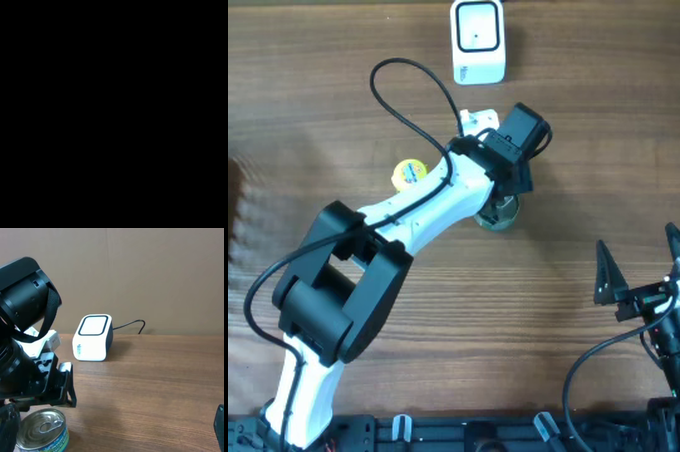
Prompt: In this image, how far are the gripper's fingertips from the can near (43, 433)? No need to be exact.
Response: ~24 centimetres

